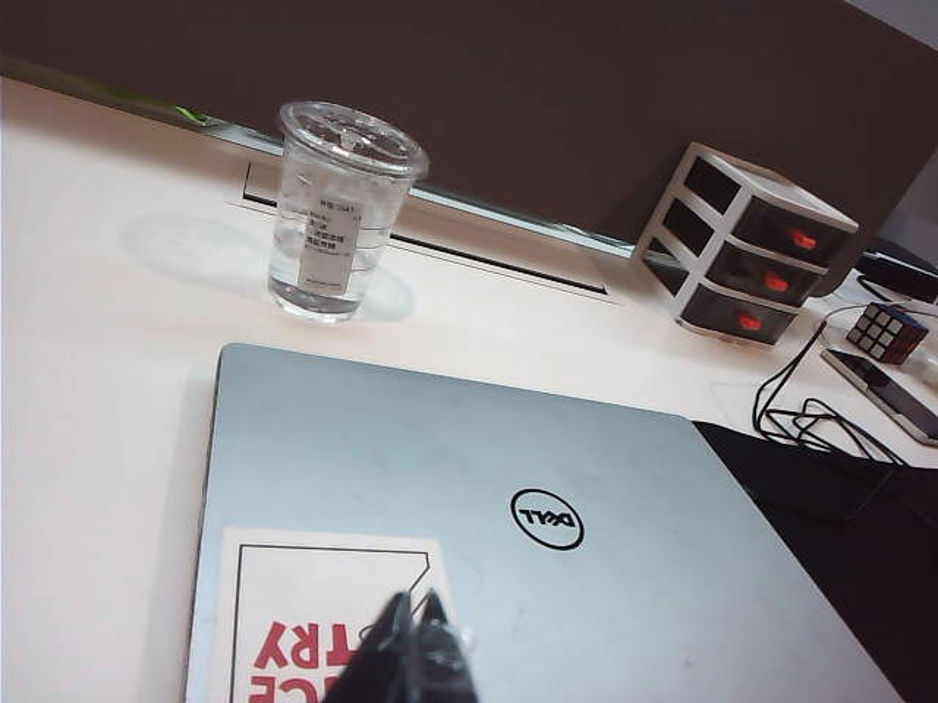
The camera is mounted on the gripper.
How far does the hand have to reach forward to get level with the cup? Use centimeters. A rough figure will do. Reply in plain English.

32 cm.

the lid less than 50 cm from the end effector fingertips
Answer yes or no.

Yes

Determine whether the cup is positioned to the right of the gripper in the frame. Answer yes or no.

No

